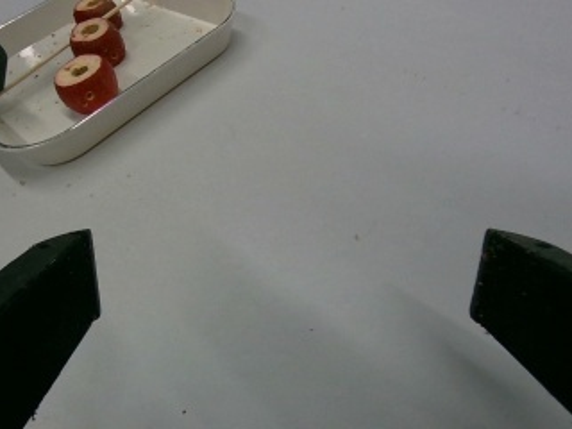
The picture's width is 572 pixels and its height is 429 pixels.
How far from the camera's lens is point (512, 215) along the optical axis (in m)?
0.14

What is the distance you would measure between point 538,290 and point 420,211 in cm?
6.8

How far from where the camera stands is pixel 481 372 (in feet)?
0.36

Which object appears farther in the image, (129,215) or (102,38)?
(102,38)

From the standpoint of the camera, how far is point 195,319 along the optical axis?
125 millimetres

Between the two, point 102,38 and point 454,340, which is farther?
point 102,38

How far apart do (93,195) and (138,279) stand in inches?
2.09

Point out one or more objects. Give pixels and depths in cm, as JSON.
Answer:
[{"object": "tray", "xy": [140, 92], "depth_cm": 18.3}, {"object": "skewer", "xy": [38, 67], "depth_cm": 23.1}]

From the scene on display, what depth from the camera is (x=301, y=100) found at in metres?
0.19

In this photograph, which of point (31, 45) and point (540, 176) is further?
point (31, 45)

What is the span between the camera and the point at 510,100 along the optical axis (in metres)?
0.17

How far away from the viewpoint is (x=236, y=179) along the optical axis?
0.527 ft

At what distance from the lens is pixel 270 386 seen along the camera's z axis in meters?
0.11

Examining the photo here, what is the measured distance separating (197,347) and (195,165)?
81 millimetres

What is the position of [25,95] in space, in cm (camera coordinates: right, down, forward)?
(-15.4, -7.1, 21.5)

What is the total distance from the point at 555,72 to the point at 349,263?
131mm

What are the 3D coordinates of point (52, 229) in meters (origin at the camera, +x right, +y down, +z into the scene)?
(-0.098, 0.006, 0.155)

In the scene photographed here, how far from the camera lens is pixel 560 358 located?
72 mm
